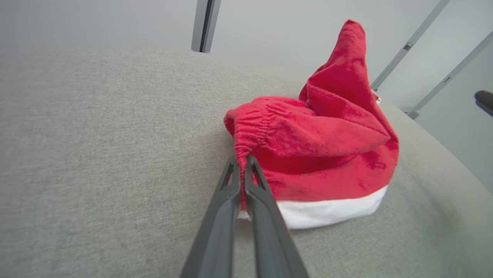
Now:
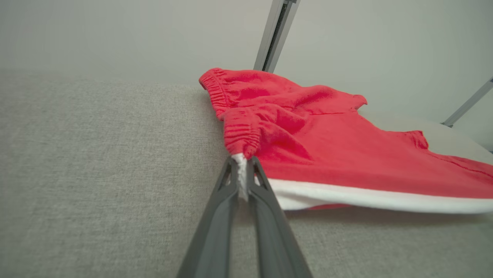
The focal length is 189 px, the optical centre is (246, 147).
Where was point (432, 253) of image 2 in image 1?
hidden
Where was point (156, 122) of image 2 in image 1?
[81, 60]
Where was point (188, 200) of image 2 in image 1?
[104, 102]
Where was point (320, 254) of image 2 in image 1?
[201, 132]
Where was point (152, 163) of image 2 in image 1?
[77, 82]
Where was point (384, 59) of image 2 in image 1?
[313, 28]
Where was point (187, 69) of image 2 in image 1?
[125, 35]
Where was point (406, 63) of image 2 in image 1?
[332, 33]
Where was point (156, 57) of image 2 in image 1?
[90, 22]
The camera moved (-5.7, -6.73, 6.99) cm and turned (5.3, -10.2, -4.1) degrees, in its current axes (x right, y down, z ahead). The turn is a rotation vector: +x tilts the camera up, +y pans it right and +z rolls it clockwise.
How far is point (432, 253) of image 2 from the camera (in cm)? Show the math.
Same point in image 1: hidden, so can't triangulate
Estimated depth ≈ 14.0 cm
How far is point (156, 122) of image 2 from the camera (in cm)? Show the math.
Same point in image 1: (81, 60)
Lens distortion: too large to triangulate
Estimated depth ≈ 17.5 cm
